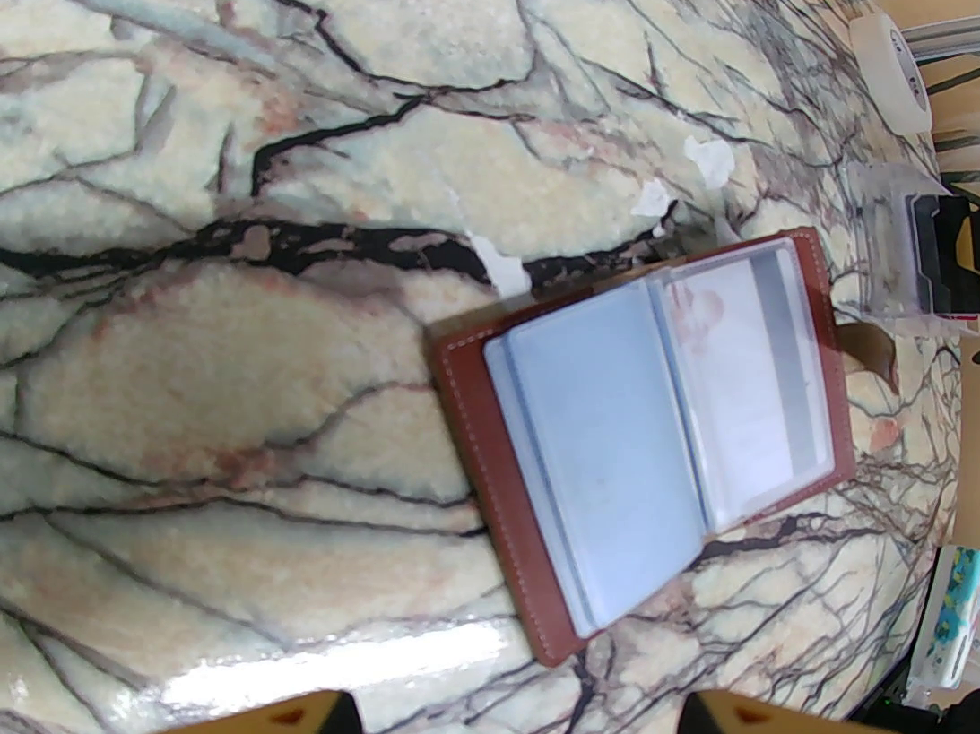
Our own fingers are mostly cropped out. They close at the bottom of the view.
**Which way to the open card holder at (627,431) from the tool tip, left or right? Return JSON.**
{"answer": "right"}

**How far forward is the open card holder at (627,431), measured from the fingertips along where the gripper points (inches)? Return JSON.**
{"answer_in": 3.8}

